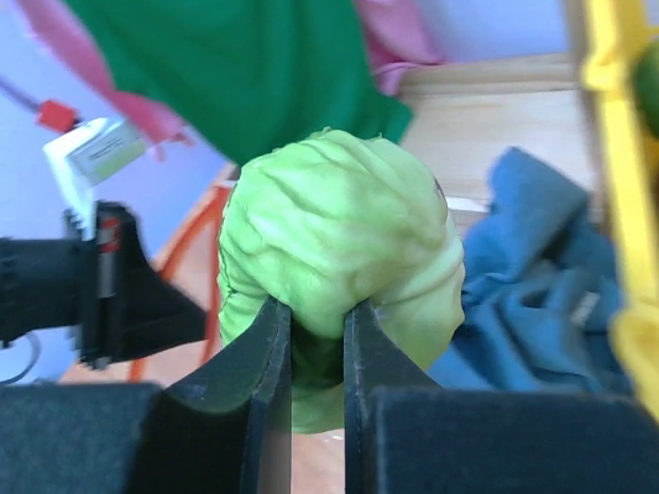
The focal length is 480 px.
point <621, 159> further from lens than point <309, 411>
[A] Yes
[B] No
[A]
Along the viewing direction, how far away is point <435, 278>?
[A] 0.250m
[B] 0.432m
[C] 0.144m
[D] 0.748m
[C]
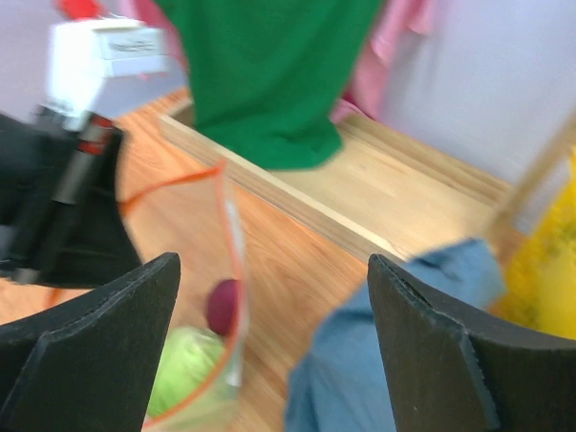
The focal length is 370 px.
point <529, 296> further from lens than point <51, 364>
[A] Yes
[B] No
[A]
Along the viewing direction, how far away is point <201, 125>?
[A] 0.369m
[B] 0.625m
[B]
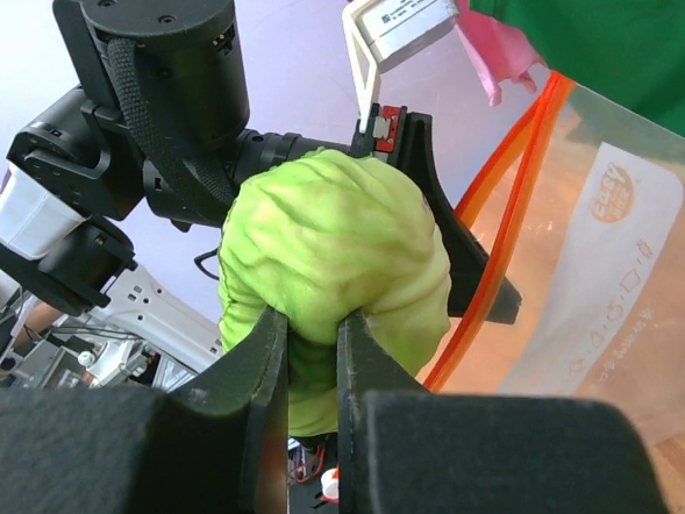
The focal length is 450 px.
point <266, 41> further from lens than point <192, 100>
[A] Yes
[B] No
[A]
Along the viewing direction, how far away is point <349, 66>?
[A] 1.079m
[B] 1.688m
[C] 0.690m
[C]
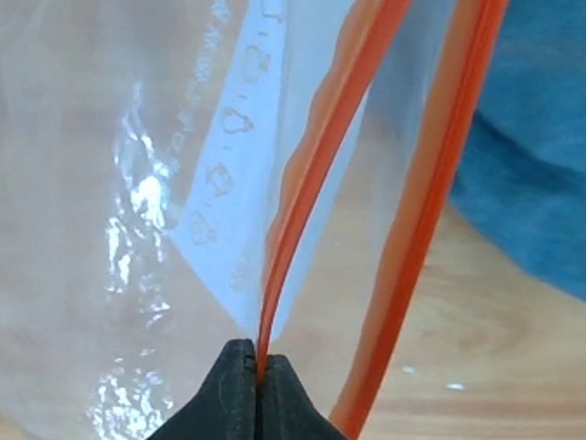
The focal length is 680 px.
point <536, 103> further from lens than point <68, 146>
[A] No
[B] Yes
[A]
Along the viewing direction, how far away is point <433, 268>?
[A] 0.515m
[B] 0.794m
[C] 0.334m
[C]
